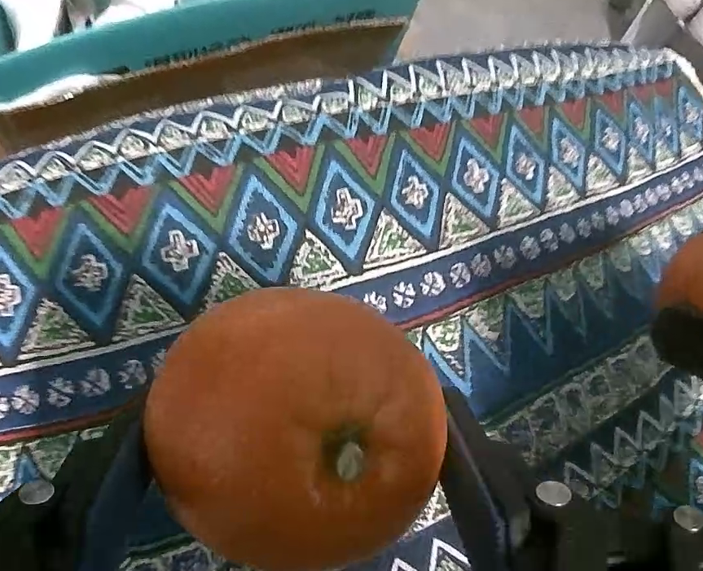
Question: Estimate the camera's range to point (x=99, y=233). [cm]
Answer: 17.4 cm

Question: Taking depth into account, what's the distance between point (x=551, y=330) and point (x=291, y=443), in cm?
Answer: 17.9 cm

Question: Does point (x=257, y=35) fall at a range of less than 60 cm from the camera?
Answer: yep

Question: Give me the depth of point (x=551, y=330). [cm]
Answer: 22.4 cm

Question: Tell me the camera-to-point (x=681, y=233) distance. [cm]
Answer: 26.4 cm

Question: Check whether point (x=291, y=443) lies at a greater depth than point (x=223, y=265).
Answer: nope

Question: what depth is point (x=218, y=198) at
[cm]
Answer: 18.9 cm

